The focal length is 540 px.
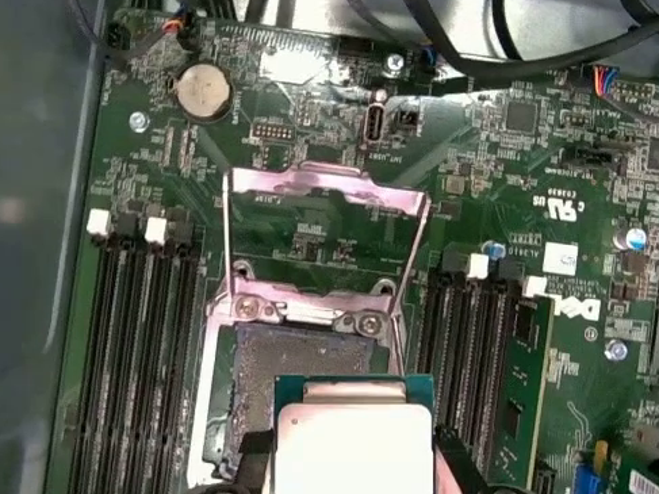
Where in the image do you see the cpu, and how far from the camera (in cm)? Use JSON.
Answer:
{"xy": [353, 474], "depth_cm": 14.5}

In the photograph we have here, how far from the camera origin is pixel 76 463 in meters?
0.202

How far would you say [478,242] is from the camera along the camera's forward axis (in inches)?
8.22

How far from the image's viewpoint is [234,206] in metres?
0.205

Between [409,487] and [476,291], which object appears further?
[476,291]

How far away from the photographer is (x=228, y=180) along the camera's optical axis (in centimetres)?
15.4

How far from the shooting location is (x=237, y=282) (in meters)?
0.190

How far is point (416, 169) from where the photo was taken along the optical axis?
20.7 centimetres

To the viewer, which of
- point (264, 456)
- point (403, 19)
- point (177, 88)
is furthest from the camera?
point (403, 19)

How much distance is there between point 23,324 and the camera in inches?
6.88

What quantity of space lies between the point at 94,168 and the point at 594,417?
21.6 centimetres

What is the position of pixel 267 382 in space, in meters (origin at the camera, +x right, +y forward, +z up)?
(-0.023, 0.203, -0.051)

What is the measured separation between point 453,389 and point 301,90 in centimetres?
12.8

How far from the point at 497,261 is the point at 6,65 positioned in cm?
16.7

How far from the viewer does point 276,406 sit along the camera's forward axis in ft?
0.489

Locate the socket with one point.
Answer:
(284, 374)

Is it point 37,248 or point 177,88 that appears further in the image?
point 177,88

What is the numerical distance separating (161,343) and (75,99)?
9.4cm

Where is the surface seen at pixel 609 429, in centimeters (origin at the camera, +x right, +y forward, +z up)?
(10.9, 21.1, -7.1)
